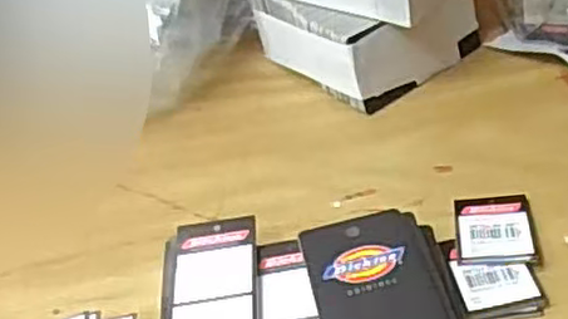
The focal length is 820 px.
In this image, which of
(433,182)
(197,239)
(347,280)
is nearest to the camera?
(347,280)

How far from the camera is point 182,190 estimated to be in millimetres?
471

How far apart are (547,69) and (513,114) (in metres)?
0.056

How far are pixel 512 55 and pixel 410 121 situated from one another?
0.323 feet

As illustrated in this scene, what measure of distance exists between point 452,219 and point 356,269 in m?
0.076

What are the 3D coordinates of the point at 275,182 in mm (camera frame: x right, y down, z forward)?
(-4, 13, 469)

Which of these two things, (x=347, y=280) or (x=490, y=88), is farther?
(x=490, y=88)

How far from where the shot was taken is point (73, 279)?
0.436 m

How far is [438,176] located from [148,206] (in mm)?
158

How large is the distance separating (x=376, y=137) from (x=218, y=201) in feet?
0.327

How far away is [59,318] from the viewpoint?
41.4 cm

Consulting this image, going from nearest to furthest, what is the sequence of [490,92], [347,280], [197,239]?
[347,280], [197,239], [490,92]

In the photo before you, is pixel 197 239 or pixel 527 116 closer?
pixel 197 239

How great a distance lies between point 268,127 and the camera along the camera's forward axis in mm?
513

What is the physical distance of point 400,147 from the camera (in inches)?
18.66

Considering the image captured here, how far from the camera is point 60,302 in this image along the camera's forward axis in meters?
0.423

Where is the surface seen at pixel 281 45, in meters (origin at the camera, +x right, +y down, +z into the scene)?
(-0.001, -0.076, 0.555)

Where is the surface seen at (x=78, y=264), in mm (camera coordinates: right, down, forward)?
(-103, 53, 444)

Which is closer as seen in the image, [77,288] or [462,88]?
[77,288]

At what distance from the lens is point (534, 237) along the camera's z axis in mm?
394

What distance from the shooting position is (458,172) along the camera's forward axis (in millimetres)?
449

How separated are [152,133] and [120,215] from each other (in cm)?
7.1

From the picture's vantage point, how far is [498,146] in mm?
460
